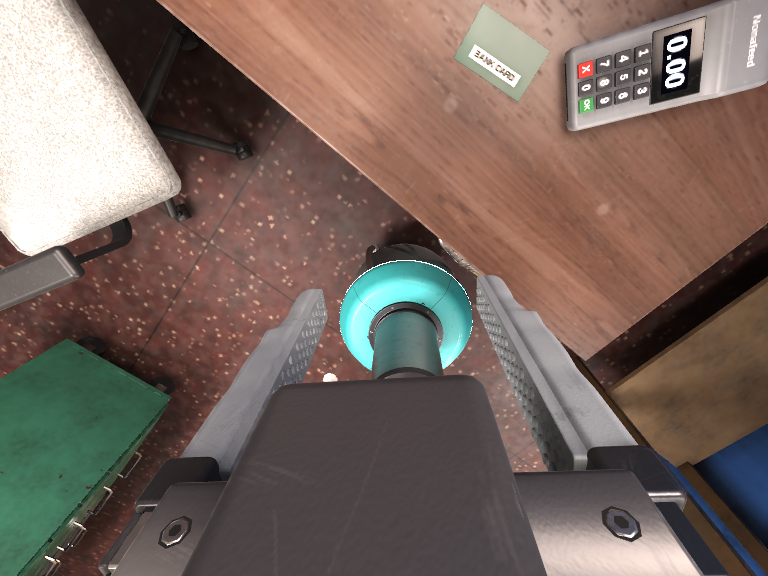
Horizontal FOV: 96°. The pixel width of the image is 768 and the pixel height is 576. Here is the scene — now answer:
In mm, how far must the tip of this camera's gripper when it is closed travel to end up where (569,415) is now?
99

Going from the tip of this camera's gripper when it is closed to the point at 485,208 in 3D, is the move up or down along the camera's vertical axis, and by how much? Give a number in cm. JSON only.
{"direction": "up", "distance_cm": 10.5}

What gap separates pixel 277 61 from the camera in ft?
1.233

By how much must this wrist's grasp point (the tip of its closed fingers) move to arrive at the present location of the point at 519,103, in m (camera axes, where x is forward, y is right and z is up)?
(0.214, 0.143, 0.211)

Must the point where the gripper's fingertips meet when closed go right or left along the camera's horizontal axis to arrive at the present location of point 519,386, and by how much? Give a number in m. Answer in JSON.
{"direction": "right", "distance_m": 0.033}

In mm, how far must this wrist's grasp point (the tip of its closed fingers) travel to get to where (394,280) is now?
675

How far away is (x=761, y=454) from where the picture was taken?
117.8cm

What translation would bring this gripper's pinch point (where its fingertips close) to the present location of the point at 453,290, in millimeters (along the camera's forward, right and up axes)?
(698, 168, -1)

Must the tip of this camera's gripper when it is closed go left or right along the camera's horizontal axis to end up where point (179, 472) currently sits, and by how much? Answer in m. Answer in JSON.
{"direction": "left", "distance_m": 0.052}

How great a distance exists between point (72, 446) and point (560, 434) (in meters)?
1.493

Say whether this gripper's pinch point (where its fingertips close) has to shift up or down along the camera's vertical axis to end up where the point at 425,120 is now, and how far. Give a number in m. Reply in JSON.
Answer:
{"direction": "up", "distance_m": 0.197}

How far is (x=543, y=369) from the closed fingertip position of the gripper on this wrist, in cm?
8.3

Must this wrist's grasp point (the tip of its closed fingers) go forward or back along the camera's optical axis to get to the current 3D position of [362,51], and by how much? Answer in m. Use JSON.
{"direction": "forward", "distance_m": 0.201}

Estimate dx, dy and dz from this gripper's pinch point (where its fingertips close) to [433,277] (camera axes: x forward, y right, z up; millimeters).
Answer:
(684, 115, 31)

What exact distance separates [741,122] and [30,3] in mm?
1062

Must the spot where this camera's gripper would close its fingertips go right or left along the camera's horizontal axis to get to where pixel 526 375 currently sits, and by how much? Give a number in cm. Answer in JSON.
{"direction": "right", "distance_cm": 3.3}

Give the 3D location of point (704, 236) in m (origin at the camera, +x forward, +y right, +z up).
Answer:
(0.434, 0.405, 0.065)

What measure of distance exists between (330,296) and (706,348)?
1.247 metres

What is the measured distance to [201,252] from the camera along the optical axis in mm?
1251

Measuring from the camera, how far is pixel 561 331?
1.632ft
